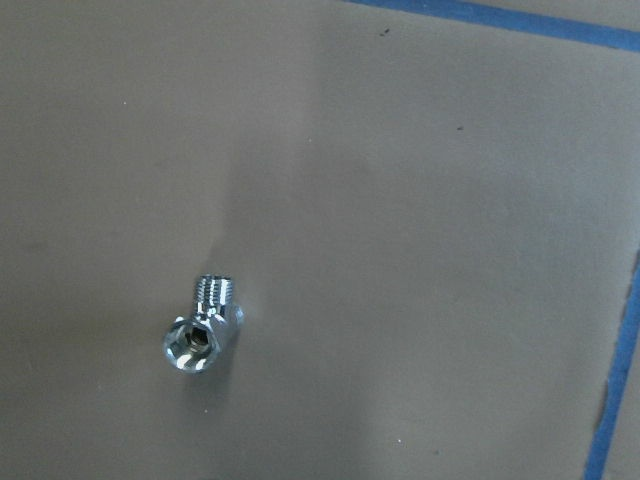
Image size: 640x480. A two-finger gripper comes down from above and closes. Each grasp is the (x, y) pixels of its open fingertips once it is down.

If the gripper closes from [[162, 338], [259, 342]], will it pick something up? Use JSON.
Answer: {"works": true}

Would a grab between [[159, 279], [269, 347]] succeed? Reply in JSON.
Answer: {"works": true}

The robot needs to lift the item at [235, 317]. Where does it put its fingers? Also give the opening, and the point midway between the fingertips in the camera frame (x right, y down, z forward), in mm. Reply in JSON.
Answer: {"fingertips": [[167, 310], [255, 317]], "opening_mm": 46, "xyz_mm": [-56, 38, 234]}

